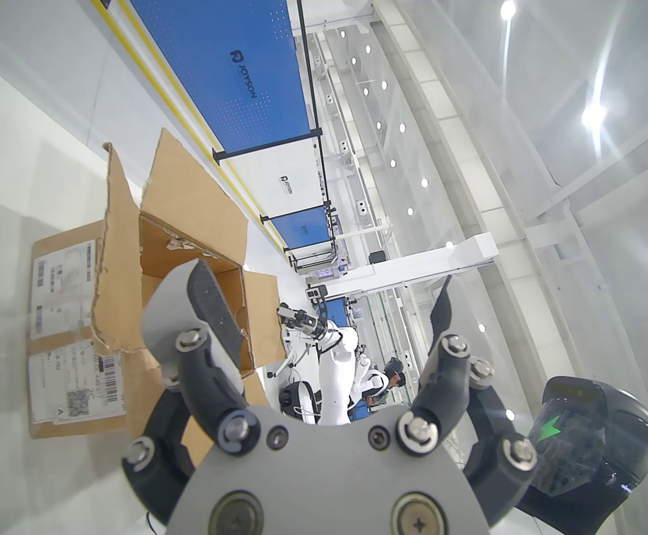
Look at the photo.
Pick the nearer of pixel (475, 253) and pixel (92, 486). Pixel (92, 486).
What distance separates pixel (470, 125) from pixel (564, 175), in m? 2.17 m.
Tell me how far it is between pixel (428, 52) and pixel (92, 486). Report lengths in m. 7.91 m.
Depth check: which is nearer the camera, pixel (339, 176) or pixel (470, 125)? Pixel (470, 125).
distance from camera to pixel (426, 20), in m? 5.20 m.
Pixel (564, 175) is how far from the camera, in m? 3.68 m.
